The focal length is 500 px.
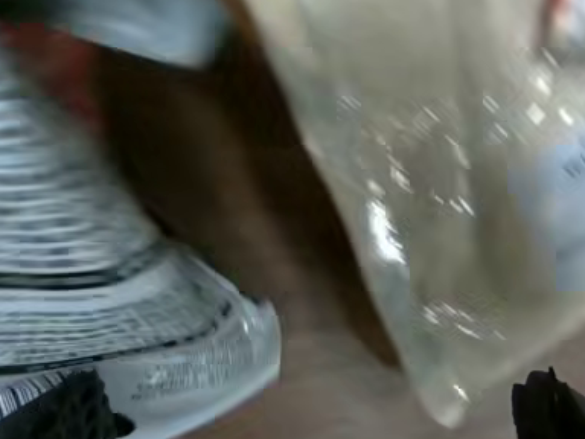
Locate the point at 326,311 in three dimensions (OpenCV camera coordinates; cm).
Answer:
(0.9, 2.4, 12.9)

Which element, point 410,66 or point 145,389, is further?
point 410,66

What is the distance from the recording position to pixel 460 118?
143 mm

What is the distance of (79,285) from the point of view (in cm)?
10.0

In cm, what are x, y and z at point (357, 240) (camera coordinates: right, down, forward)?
(1.8, 0.6, 13.9)

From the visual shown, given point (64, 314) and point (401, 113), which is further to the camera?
point (401, 113)

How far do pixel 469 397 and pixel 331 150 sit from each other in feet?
0.295

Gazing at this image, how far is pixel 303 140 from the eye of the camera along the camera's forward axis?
13.2cm

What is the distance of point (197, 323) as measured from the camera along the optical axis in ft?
0.374

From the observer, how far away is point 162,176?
0.118m

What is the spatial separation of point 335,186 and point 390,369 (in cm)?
5.4

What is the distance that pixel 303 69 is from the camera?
12.8cm

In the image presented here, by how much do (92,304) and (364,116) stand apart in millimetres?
82

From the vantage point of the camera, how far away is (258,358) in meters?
0.123

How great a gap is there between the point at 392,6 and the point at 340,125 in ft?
0.110

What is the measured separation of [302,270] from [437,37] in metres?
0.074

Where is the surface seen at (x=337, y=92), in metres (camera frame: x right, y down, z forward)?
(0.012, -0.034, 0.131)

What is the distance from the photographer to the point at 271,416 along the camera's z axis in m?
0.129

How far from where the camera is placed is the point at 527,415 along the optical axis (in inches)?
3.47

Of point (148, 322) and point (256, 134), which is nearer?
point (148, 322)

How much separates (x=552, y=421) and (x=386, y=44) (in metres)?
0.098
